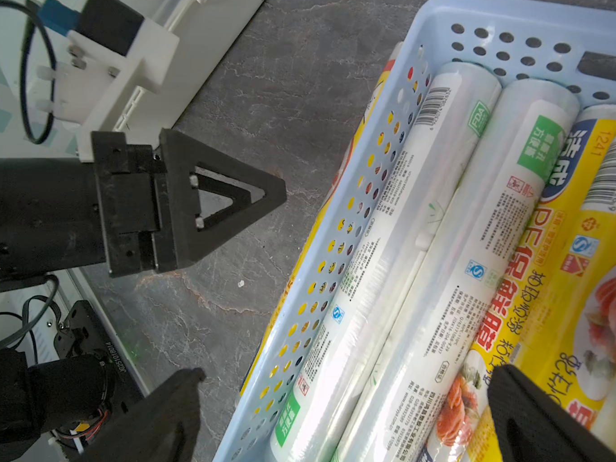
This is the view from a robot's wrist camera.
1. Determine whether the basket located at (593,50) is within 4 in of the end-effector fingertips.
no
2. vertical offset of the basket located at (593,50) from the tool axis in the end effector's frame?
up: 3.6 in
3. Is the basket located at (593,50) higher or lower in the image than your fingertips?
higher
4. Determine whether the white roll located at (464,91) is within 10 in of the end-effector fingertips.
yes
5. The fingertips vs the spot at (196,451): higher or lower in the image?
higher
